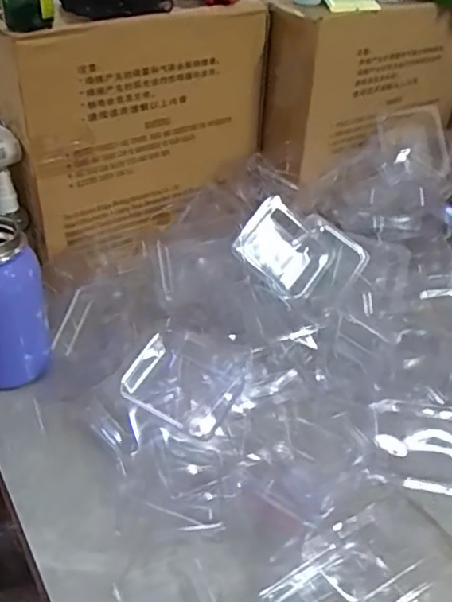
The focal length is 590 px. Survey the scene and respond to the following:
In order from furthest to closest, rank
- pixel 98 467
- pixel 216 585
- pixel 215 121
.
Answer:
pixel 215 121 > pixel 98 467 > pixel 216 585

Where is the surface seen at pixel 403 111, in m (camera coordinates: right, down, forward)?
(0.227, -0.242, 0.743)

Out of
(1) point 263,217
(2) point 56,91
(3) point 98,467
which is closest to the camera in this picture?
(3) point 98,467

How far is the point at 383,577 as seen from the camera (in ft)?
1.341

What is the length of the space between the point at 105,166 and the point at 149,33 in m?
0.138

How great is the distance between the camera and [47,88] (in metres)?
0.520

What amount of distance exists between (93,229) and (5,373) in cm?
18.9

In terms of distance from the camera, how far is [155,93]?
23.43 inches

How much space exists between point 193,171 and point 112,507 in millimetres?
388

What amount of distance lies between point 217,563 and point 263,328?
0.723 ft

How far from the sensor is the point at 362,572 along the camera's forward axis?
1.341ft

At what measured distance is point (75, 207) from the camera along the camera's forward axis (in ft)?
2.006

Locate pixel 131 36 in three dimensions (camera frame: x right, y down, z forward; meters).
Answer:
(-0.090, -0.253, 0.550)

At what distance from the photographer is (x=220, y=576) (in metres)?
0.405

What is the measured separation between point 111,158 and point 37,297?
0.179 m

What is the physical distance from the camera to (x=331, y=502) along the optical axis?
0.447m

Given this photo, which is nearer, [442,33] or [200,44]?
[200,44]

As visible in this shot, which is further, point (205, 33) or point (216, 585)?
point (205, 33)

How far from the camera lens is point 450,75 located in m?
0.758

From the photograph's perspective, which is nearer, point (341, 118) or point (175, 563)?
point (175, 563)

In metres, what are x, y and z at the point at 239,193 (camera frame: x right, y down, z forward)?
(0.016, -0.123, 0.667)

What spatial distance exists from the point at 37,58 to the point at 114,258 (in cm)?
23.2

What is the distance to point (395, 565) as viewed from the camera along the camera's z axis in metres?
0.417
